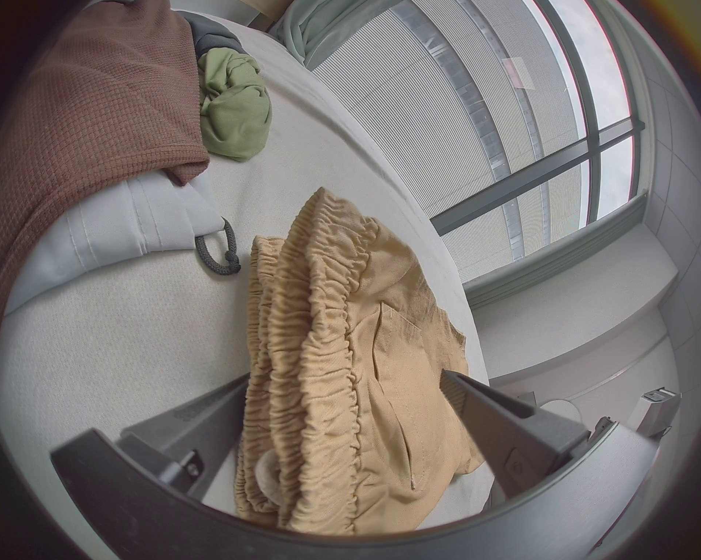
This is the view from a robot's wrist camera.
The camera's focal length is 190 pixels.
<question>What's the range from the camera to the spot at pixel (463, 146)?</question>
<answer>about 36.1 inches</answer>
<question>Compute the depth of the spot at pixel (405, 201) in camera coordinates.</question>
<answer>about 23.8 inches</answer>
<question>Report the depth value at the spot at pixel (262, 247).</question>
<answer>about 3.4 inches</answer>
<question>distance from camera to the spot at pixel (214, 207)?</question>
<answer>about 3.7 inches</answer>
<question>The spot at pixel (181, 329) or the spot at pixel (440, 219), which one's closer?</question>
<answer>the spot at pixel (181, 329)</answer>
<question>Could you tell me how far apart the spot at pixel (181, 329) and the spot at pixel (214, 207) really are?</question>
<answer>about 2.8 inches</answer>
